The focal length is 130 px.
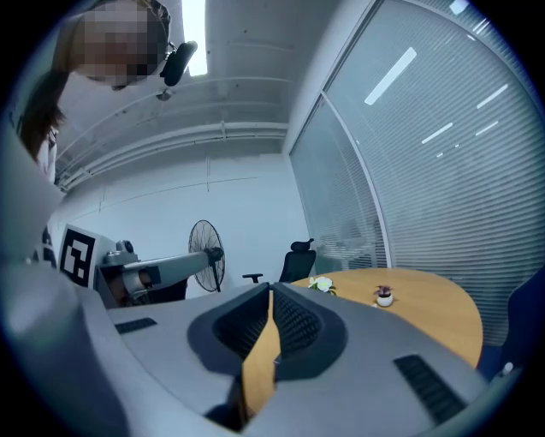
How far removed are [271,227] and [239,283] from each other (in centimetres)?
92.3

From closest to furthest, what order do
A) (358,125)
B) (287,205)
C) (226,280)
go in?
(358,125) → (226,280) → (287,205)

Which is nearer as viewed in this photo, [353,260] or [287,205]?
[353,260]

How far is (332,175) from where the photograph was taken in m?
1.160

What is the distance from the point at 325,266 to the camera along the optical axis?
57.64 inches

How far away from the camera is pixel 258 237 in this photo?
1.832 metres

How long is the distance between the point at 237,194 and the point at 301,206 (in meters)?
1.006

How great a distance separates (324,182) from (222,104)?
2160 millimetres

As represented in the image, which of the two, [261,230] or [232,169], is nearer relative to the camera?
[261,230]

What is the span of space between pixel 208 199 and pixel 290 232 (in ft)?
4.455

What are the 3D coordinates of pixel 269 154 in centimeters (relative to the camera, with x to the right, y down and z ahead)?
(-6.6, -117.7, 223.7)

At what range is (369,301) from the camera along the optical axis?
42.1 centimetres

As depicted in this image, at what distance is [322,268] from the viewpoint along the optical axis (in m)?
1.519

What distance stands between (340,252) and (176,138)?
2654 mm

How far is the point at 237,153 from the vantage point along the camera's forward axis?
2148 mm

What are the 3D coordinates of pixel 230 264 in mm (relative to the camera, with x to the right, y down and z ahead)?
(-586, 638, 1694)

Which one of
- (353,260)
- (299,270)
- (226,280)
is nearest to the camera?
(353,260)

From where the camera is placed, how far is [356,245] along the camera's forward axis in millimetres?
982

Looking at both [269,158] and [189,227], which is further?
[269,158]

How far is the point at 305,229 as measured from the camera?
1835mm

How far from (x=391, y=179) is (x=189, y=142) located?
8.070ft

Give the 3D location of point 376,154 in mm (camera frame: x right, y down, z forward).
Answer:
(703, -438, 682)

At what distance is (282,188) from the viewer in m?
2.072
